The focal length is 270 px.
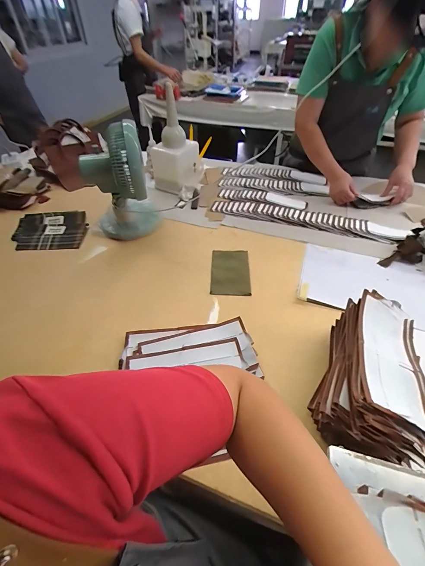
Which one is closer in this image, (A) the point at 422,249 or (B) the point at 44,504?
(B) the point at 44,504

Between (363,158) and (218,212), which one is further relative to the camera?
(363,158)

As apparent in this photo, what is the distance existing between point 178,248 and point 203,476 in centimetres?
62.9

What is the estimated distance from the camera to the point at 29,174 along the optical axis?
1.247m

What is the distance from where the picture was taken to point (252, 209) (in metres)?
1.011

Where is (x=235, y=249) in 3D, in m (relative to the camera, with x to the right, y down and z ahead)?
(0.072, -0.107, 0.855)

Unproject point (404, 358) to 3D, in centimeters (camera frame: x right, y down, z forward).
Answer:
(32.6, 12.8, 45.8)

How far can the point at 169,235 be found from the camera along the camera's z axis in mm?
909

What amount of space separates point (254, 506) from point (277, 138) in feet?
8.546

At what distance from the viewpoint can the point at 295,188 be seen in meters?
1.136

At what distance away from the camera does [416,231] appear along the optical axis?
2.816ft

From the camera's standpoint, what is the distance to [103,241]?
91.4 cm

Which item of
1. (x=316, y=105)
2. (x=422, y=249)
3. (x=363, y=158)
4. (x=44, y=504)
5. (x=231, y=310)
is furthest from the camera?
(x=363, y=158)

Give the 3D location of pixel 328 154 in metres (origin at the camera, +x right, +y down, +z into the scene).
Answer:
(0.446, -0.497, 1.044)

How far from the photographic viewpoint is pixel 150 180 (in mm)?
1293

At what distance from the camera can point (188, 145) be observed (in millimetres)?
1109

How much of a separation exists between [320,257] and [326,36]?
700mm

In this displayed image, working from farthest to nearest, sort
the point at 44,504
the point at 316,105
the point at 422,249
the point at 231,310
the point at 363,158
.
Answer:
the point at 363,158, the point at 316,105, the point at 422,249, the point at 231,310, the point at 44,504

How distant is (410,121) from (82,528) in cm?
141.6

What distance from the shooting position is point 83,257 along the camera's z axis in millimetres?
904

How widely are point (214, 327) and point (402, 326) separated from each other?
371 millimetres

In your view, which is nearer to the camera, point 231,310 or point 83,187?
point 231,310

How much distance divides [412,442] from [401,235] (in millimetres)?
709
